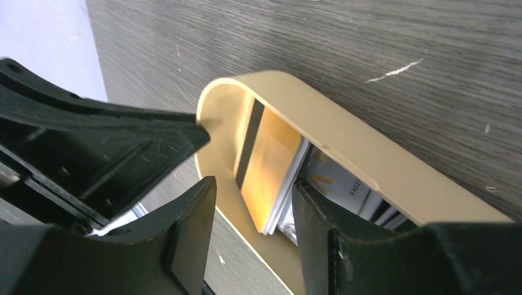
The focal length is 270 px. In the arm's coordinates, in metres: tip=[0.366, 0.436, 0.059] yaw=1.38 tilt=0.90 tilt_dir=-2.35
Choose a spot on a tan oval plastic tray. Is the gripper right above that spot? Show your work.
Tan oval plastic tray: at (415, 188)
Spot straight below the gripper: (267, 175)
Error right in the picture ≈ 0.076 m
Error up in the picture ≈ 0.027 m (measured in the arm's xy plane; from this camera angle, the point appears below the landing spot)
Picture right, in the arm's axes = (cos(yaw), sin(yaw)) = (cos(1.38), sin(1.38)) = (0.190, 0.982)
Picture up, in the arm's axes = (-sin(yaw), cos(yaw)) = (-0.982, 0.190)
Move = error right × picture right + error up × picture up = 0.076 × (0.190, 0.982) + 0.027 × (-0.982, 0.190) = (-0.012, 0.080) m
Target = tip + move = (0.366, 0.436) + (-0.012, 0.080) = (0.354, 0.516) m
Distance to move = √((-0.012)² + 0.080²) = 0.081 m
Lined up (within 0.02 m)? 0.081 ≥ 0.02, so no
